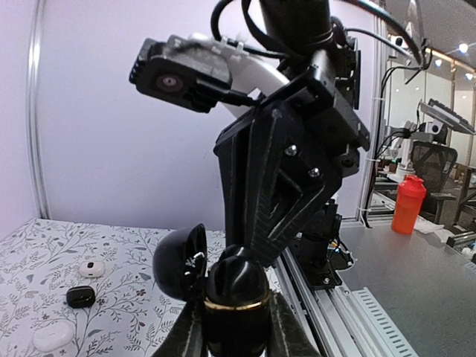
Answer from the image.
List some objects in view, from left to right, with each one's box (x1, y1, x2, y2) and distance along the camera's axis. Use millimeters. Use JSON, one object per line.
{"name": "red shaker bottle", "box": [391, 175, 426, 234], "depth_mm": 603}
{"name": "black office chair", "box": [411, 141, 457, 223], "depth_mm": 1615}

